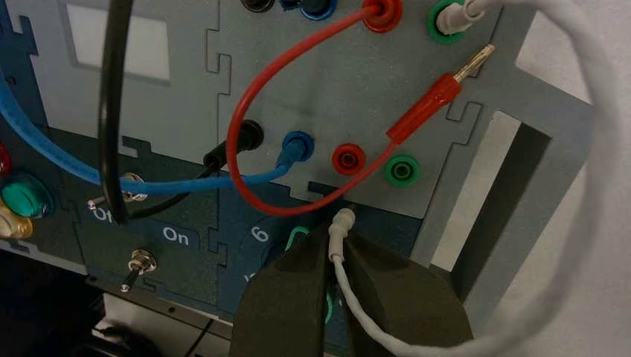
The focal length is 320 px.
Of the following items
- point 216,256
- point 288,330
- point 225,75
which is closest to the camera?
point 288,330

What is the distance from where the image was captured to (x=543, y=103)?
4.30 inches

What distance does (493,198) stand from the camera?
149mm

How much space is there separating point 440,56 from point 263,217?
105 mm

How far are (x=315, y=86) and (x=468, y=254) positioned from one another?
11.6 cm

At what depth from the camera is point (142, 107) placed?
14.8cm

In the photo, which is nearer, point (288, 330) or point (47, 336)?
point (288, 330)

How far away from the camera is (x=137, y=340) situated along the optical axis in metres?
0.52

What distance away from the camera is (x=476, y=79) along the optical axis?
0.11 meters

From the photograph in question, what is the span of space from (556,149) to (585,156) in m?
0.01

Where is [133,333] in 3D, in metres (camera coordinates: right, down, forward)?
(-0.293, 0.254, 0.519)

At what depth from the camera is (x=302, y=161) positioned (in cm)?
13.7

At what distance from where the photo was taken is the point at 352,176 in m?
0.14

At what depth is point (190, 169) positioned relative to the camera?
15.7 cm

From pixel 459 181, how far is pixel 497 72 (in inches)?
1.68

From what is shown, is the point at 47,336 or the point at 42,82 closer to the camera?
the point at 42,82

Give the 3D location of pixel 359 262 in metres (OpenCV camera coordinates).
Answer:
(0.014, 0.024, 0.094)

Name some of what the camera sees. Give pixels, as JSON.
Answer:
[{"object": "loose white wire plug", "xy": [343, 220]}, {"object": "knob", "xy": [298, 230]}]
